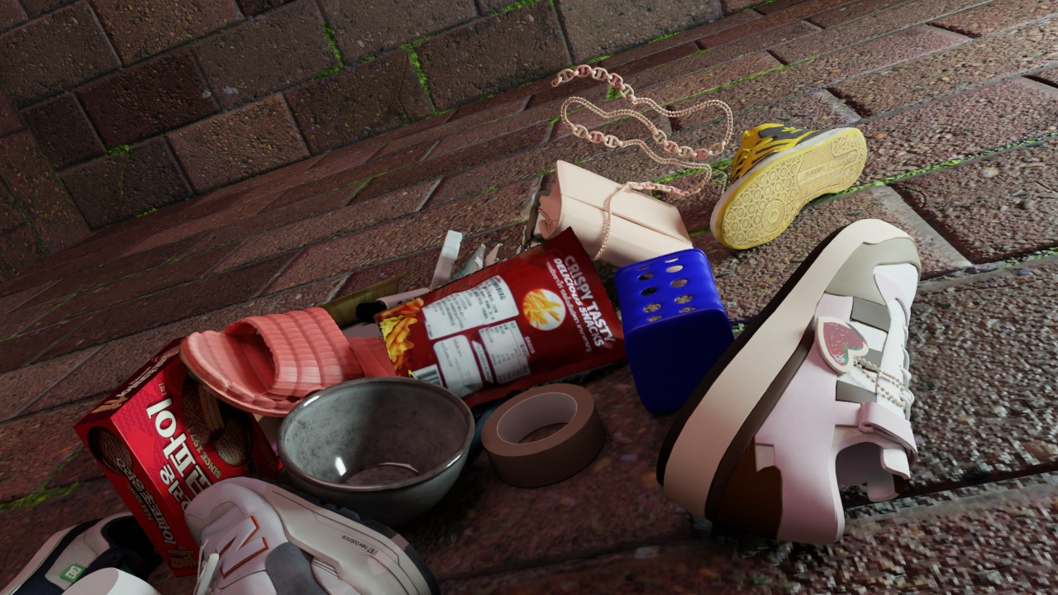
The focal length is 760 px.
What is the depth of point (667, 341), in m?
0.576
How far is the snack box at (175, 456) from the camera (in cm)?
64.2
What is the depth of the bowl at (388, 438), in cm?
58.0
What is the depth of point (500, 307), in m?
0.646
